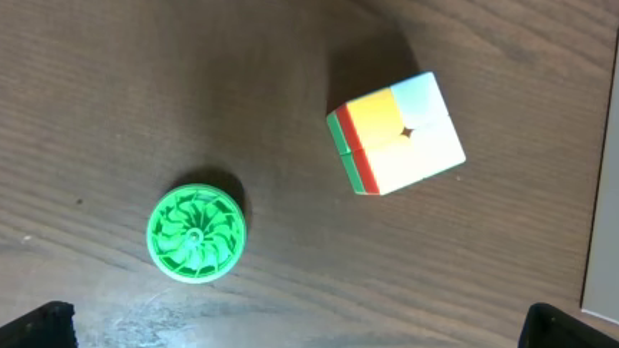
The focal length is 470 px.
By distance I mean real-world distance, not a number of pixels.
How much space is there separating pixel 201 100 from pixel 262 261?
10.0cm

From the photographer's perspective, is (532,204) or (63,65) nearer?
(63,65)

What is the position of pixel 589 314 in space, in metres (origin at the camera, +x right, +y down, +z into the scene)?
(0.179, 0.090, 0.304)

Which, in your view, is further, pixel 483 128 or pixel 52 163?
pixel 483 128

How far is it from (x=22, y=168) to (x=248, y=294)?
5.71 inches

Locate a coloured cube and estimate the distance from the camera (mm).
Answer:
(397, 133), 233 mm

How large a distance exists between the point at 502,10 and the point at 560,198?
0.413 feet

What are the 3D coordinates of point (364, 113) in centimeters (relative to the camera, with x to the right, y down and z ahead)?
(2.7, -3.0, 23.0)

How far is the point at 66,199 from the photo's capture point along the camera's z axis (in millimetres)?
254

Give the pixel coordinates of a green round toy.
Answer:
[197,231]

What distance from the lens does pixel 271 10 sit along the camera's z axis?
275mm

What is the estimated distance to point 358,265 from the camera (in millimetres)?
281

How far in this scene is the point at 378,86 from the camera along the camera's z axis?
285mm

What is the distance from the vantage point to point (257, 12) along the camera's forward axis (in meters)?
0.274

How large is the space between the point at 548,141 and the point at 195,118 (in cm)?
22.2

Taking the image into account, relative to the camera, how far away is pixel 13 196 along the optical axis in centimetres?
25.0

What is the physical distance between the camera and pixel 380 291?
28.3 centimetres

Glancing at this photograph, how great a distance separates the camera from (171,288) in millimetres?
263
